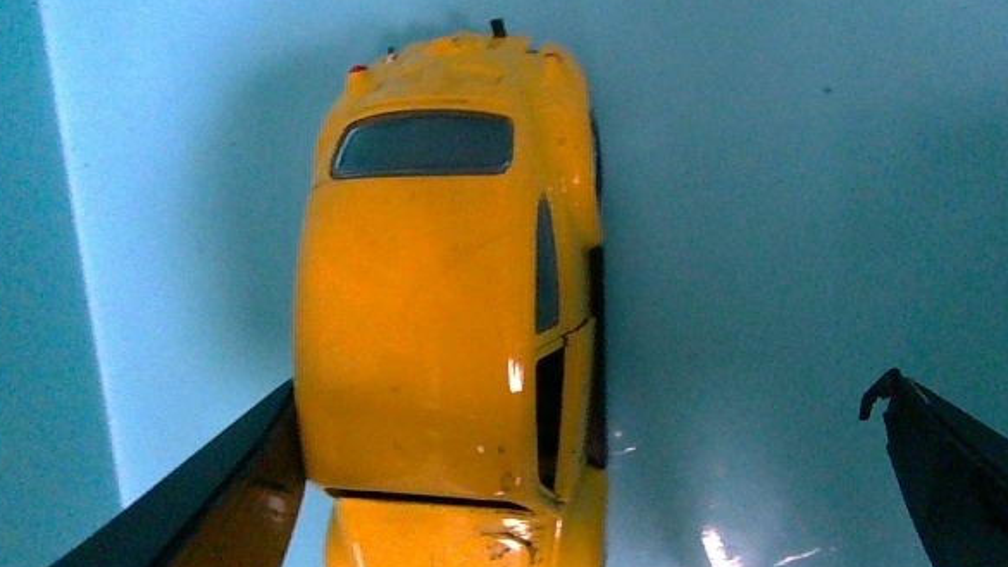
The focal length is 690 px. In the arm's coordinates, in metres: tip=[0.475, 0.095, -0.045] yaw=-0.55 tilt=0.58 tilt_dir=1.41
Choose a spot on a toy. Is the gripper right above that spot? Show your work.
Toy: at (447, 333)
Where the gripper would land: (585, 383)
Offset right in the picture: about -0.014 m
Offset up in the picture: about 0.009 m
Picture right, in the arm's axes = (cos(yaw), sin(yaw)) = (cos(-0.55), sin(-0.55)) = (0.853, -0.523)
Picture up, in the arm's axes = (-sin(yaw), cos(yaw)) = (0.523, 0.853)
Move = offset right * picture right + offset up * picture up = -0.014 * (0.853, -0.523) + 0.009 * (0.523, 0.853) = (-0.007, 0.015) m
Goal = tip + move = (0.475, 0.095) + (-0.007, 0.015) = (0.468, 0.110) m
Distance to move = sqrt((-0.007)^2 + 0.015^2) = 0.017 m
Lined up (within 0.02 m)? 0.017 < 0.02, so yes
